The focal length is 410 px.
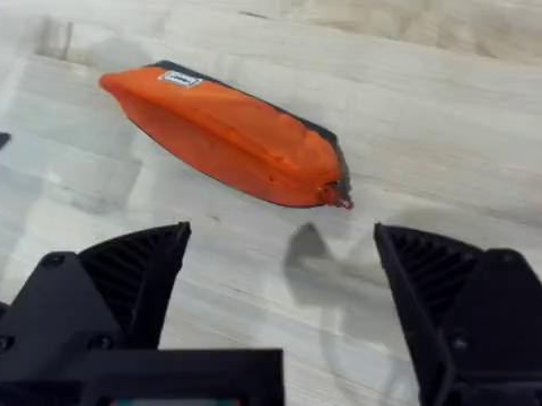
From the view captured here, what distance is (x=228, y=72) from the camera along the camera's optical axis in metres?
0.425

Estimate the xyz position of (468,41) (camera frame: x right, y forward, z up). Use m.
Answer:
(0.179, 0.369, 0.147)

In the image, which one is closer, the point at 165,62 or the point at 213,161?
the point at 213,161

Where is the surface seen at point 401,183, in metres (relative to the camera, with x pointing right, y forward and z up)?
(0.121, 0.380, 0.018)

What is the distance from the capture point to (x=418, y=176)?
1.237 ft

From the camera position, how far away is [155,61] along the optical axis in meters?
0.446

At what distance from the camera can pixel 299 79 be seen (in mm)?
406

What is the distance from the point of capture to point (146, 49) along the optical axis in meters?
0.449

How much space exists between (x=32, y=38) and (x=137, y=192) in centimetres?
23.0

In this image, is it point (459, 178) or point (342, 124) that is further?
point (342, 124)

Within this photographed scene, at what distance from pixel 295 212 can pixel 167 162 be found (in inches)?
5.80

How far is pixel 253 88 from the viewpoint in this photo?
1.371ft

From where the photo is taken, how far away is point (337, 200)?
1.179 ft

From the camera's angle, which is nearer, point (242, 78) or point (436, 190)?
point (436, 190)

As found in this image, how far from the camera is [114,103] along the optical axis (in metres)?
0.457

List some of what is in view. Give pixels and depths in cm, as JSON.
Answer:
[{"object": "pouch", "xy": [229, 134], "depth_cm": 32.9}]

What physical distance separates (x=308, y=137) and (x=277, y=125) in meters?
0.029

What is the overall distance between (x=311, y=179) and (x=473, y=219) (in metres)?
0.156
